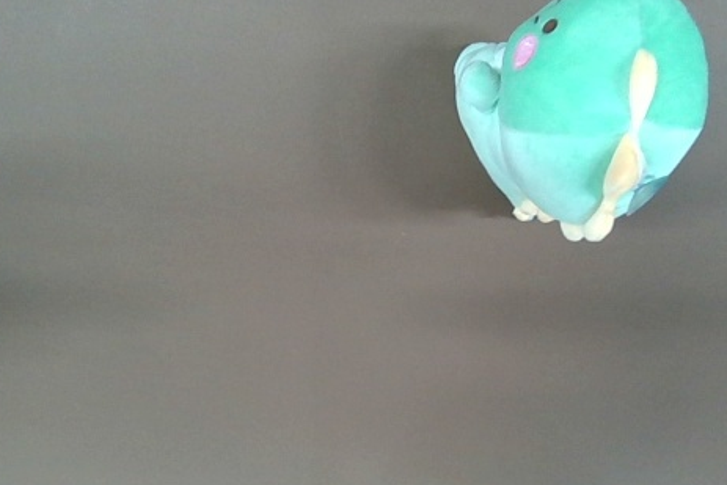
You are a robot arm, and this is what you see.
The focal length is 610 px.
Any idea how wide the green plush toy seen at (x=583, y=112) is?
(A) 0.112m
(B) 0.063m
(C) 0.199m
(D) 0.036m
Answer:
(A) 0.112m
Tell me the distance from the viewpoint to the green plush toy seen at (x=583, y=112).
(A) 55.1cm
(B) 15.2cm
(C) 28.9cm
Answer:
(C) 28.9cm
